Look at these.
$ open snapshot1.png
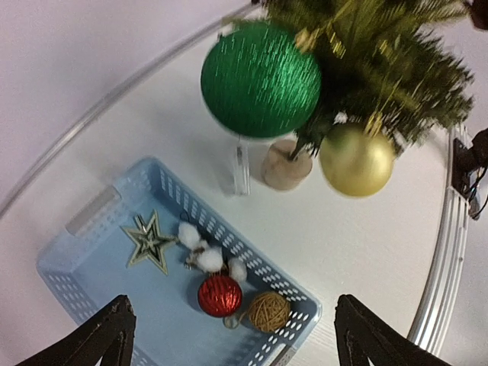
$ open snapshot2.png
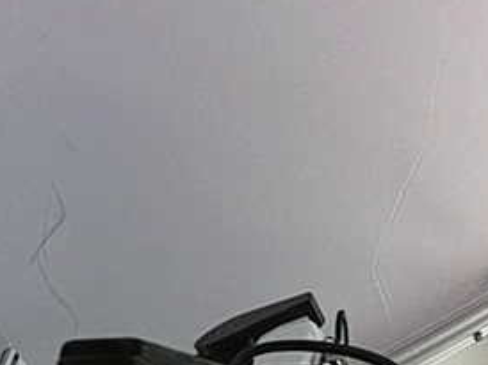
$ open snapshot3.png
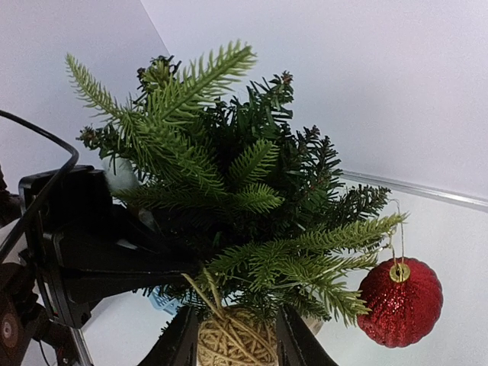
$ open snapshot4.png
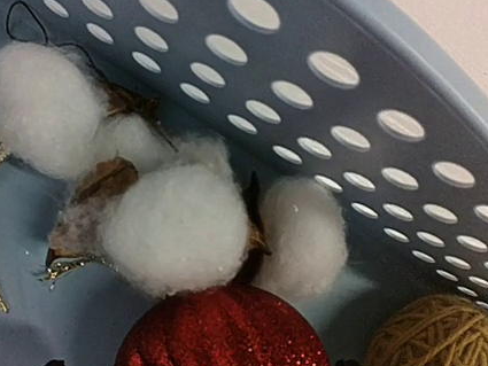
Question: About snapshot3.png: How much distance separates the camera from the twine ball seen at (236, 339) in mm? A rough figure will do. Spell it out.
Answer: One hundred twenty-eight millimetres.

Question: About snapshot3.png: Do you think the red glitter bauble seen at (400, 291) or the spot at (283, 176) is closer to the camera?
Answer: The red glitter bauble seen at (400, 291).

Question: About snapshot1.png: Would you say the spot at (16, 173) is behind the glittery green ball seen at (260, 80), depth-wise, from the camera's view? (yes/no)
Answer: Yes.

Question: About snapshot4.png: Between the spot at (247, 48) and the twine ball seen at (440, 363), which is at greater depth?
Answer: The twine ball seen at (440, 363).

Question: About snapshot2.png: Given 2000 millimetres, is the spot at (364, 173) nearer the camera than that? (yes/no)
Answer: Yes.

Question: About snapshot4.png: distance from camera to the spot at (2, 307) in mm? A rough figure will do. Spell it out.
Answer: One hundred three millimetres.

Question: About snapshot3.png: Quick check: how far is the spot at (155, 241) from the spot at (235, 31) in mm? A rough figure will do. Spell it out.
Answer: Five hundred forty-eight millimetres.

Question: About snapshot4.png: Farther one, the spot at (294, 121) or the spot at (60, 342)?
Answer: The spot at (60, 342).

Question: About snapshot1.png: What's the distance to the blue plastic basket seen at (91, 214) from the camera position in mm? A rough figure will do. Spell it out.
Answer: Two hundred eighty millimetres.

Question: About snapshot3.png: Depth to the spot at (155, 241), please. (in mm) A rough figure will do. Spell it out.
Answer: One hundred fifty-three millimetres.

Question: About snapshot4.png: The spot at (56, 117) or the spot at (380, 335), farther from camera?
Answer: The spot at (380, 335).

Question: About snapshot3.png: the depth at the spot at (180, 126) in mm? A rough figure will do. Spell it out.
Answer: One hundred nineteen millimetres.

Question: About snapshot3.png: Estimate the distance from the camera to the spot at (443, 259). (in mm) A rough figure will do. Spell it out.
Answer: Three hundred thirty-two millimetres.

